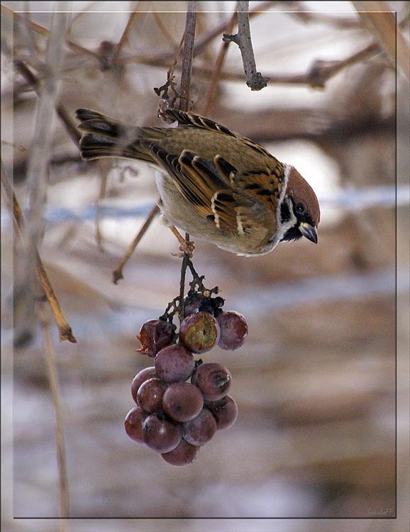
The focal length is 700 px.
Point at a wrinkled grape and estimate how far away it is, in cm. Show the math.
Pixel: (182, 401)
Endpoints: (162, 405), (203, 398)
Size in pixels = sqrt((203 - 162)^2 + (405 - 398)^2) = 42 px
Real size: about 1.9 cm
Depth = focal length * real size / size in pixels = 700 * 1.9 / 42 = 31.7 cm
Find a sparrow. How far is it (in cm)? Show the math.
Pixel: (212, 181)
Endpoints: (76, 113), (316, 232)
Size in pixels = sqrt((316 - 76)^2 + (232 - 113)^2) = 268 px
Real size: about 15.0 cm
Depth = focal length * real size / size in pixels = 700 * 15.0 / 268 = 39.2 cm
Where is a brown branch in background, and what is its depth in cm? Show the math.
Pixel: (57, 416)
Endpoints: (42, 303), (66, 528)
Size in pixels = sqrt((66 - 42)^2 + (528 - 303)^2) = 226 px
Real size: about 12.9 cm
Depth = focal length * real size / size in pixels = 700 * 12.9 / 226 = 40.0 cm
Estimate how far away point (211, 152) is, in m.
0.390
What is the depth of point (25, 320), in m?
0.248
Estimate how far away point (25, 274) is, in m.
0.248
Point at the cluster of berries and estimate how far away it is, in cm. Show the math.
Pixel: (184, 379)
Endpoints: (163, 457), (214, 289)
Size in pixels = sqrt((214 - 163)^2 + (457 - 289)^2) = 176 px
Real size: about 8.4 cm
Depth = focal length * real size / size in pixels = 700 * 8.4 / 176 = 33.4 cm
